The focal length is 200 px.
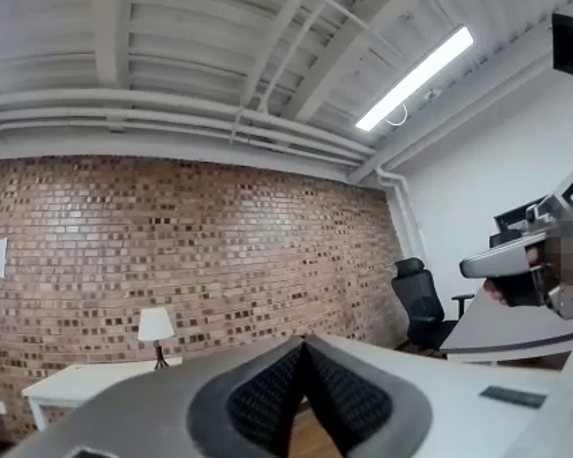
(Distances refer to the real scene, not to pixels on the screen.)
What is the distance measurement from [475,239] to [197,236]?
289.2 centimetres

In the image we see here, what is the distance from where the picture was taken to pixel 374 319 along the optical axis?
6.668 ft

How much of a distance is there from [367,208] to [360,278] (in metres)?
0.991

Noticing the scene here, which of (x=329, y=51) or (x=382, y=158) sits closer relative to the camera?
(x=329, y=51)

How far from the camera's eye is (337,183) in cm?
246.7

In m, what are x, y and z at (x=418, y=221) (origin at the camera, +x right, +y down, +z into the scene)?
(1.614, -0.099, 2.217)

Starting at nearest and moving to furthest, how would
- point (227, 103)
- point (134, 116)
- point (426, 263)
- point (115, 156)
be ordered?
1. point (134, 116)
2. point (115, 156)
3. point (227, 103)
4. point (426, 263)

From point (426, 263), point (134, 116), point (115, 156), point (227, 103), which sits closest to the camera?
point (134, 116)

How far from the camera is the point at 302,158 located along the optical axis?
230.8 cm

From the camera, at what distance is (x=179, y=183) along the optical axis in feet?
5.057

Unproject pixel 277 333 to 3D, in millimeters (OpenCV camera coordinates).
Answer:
(-78, 842, 1515)

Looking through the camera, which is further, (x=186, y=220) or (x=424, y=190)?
(x=424, y=190)

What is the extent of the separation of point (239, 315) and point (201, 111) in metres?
1.757

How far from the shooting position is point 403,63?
4.737 ft

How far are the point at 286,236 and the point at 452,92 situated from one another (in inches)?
91.81

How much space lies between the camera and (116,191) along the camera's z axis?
1273 millimetres

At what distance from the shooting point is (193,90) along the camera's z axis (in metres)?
1.524

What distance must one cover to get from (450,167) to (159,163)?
3.135m

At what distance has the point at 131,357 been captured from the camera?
995 millimetres

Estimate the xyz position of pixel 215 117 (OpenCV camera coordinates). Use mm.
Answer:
(-665, -1038, 1707)

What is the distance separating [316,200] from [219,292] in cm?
137.6

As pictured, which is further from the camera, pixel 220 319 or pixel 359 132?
pixel 359 132

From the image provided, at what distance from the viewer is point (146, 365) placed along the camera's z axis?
93.2cm
